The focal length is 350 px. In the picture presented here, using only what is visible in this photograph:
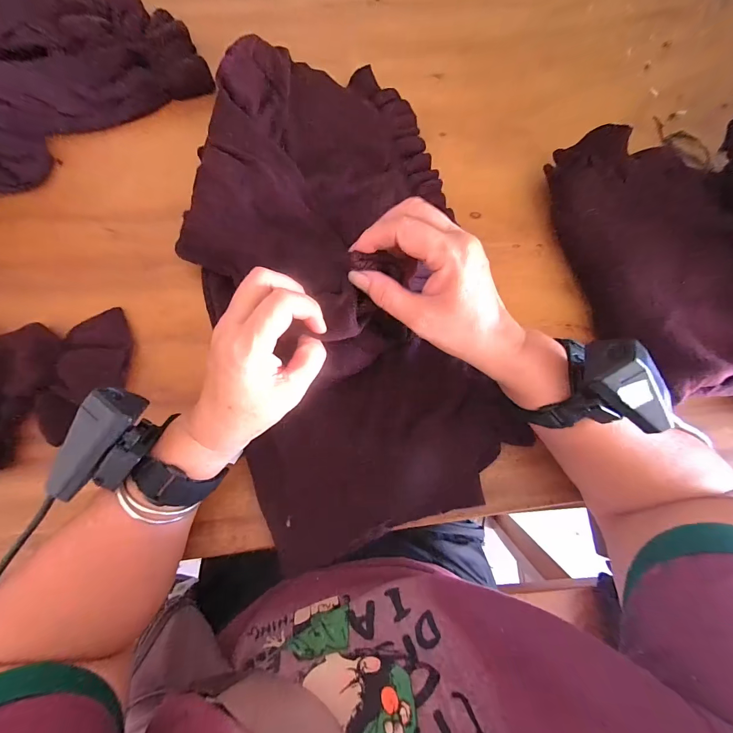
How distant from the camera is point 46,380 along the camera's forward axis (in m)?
0.294

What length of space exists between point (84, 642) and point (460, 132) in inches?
23.04

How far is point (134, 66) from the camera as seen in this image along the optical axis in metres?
0.394

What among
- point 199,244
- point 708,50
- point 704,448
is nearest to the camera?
point 704,448

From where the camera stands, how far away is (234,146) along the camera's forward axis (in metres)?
0.343

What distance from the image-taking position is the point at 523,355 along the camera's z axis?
0.231m

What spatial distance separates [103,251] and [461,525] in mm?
533

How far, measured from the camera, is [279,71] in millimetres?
370

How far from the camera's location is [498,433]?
1.051ft

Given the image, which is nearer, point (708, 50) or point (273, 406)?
point (273, 406)

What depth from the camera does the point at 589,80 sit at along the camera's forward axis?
467 millimetres

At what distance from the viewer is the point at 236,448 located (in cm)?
23.5

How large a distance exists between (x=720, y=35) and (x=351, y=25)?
1.669 feet

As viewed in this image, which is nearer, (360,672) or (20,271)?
(360,672)

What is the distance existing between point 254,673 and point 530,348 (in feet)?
0.946

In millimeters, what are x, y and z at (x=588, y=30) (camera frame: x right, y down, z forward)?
(311, -470, 487)

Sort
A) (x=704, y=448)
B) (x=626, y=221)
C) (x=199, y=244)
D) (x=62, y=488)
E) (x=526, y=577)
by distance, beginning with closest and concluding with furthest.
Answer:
1. (x=62, y=488)
2. (x=704, y=448)
3. (x=199, y=244)
4. (x=626, y=221)
5. (x=526, y=577)

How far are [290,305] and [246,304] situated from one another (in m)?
0.027

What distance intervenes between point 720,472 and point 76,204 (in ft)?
2.059

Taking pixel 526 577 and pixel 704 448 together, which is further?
pixel 526 577

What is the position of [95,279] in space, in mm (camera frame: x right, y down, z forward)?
(-274, -89, 352)

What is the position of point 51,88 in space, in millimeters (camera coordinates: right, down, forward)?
(-328, -290, 362)

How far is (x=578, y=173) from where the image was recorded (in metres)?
0.383
